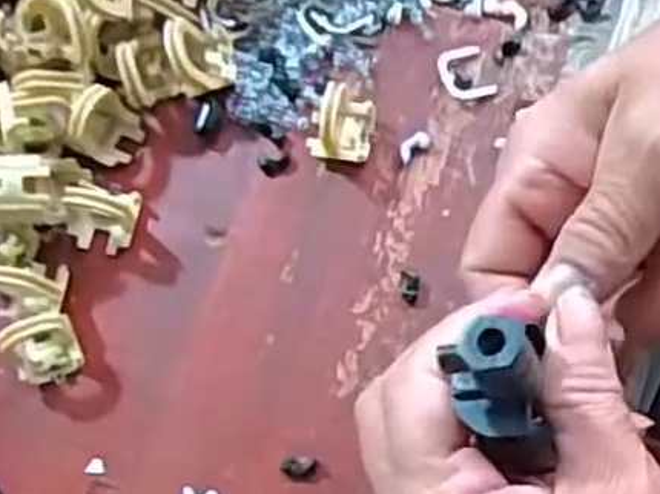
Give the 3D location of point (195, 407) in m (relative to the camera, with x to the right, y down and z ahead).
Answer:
(-0.044, 0.053, 0.327)

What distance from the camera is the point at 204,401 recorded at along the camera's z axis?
1.075 ft

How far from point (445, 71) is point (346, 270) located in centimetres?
7.6

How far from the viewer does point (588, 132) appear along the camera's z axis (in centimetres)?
24.1

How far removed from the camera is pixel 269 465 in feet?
1.034

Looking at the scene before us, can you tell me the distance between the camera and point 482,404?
20.5 centimetres

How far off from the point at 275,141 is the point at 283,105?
0.043 ft

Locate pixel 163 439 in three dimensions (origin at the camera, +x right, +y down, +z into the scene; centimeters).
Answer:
(-5.4, 6.3, 32.5)

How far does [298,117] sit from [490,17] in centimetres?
7.5

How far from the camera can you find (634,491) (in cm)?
19.6

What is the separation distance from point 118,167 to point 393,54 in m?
0.102

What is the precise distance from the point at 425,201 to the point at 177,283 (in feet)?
0.288

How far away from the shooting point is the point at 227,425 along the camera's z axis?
32.3 cm

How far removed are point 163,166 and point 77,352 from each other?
7.0 centimetres

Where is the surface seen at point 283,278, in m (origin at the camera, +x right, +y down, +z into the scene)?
(-0.015, 0.011, 0.336)

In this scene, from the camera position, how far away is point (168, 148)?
36.0cm

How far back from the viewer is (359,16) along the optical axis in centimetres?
35.6

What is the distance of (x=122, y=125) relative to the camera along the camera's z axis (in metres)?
0.362
